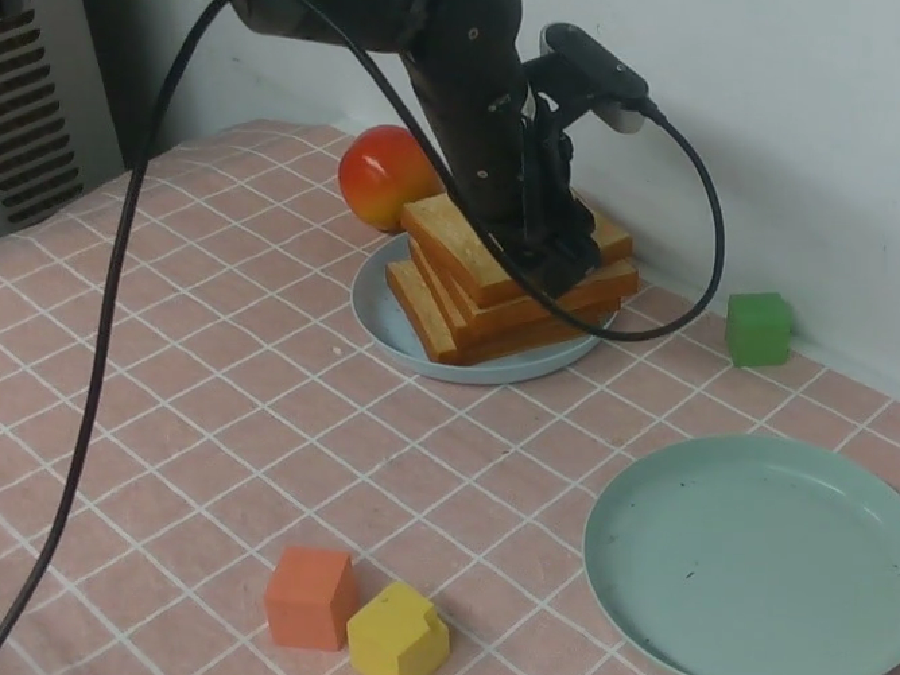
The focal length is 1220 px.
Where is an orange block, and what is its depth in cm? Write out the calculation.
Location: (309, 593)
Edge pixels: (308, 648), (316, 549)
Apparent size = √((316 − 308)² + (648 − 549)²) = 99 px
True size ≈ 5.0 cm
Distance from the camera = focal length × true size ÷ apparent size = 1220 × 5.0 ÷ 99 = 61.6 cm
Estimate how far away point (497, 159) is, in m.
0.661
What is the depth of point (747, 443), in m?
0.724
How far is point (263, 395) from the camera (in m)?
0.790
